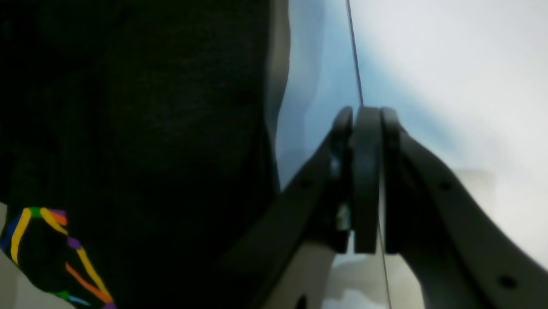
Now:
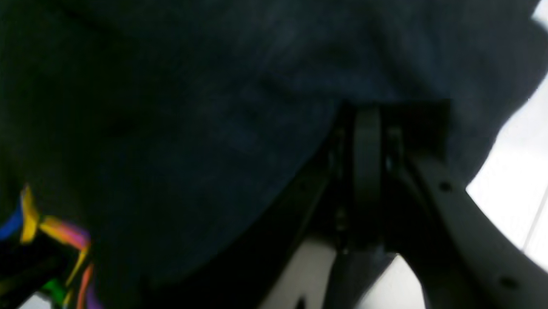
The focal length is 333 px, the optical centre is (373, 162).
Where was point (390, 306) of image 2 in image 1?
[287, 135]
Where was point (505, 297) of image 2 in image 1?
on the gripper
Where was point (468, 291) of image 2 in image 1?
on the gripper
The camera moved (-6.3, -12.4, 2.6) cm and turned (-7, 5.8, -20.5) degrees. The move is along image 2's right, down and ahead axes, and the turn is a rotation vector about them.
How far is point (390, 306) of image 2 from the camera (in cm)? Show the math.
In image 1: (287, 135)
Lens distortion: small
With the camera's turn undone = (287, 135) rotated by (7, -5.8, 20.5) degrees = (272, 56)
Shift in y = 56 - 306 = -250 px
Pixels from centre = 56 - 162 = -106 px
Depth = (focal length * move down - pixels from centre * move ahead) / shift = (333 * (-12.4) - (-106) * 2.6) / (-250) = (-4129.2 - (-275.6)) / (-250) = -3853.6 / (-250) = 15.4 cm
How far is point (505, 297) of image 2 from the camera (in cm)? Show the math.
In image 1: it moves with the camera, so can't triangulate
Depth by eye ~ 5.3 cm
